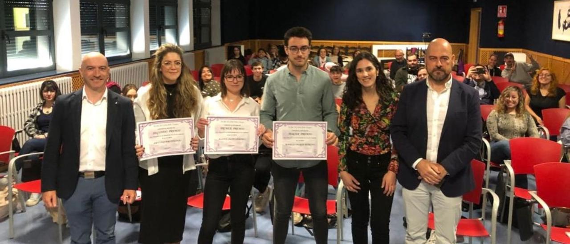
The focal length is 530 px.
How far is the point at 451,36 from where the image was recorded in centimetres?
1706

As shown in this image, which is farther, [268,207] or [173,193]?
[268,207]

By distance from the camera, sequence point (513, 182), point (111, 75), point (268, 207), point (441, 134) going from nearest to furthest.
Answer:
point (441, 134) → point (513, 182) → point (268, 207) → point (111, 75)

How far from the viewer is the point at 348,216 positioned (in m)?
4.89

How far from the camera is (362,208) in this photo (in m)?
3.25

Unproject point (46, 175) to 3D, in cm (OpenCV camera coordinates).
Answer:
(-132, 29, 293)

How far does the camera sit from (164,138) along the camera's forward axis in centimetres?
311

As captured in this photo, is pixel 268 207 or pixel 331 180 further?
pixel 268 207

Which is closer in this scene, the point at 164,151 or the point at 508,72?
the point at 164,151

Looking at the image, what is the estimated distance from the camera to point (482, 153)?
5.81 meters

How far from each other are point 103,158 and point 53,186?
30 centimetres

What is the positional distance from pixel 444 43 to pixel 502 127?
9.33 ft

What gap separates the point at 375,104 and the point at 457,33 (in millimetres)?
15010

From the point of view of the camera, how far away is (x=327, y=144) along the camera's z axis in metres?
3.25

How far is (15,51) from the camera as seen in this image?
23.0 ft

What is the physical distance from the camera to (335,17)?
17.8 metres

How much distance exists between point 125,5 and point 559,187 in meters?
8.32

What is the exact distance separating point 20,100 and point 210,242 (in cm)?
414

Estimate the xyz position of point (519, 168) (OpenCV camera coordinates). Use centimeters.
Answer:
(200, 39, 453)

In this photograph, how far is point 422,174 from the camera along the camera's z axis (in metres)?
2.99

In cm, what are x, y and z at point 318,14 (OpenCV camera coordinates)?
(112, -365, 1791)

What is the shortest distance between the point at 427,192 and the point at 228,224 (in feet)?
6.54

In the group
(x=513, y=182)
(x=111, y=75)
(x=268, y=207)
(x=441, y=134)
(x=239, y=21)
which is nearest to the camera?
(x=441, y=134)
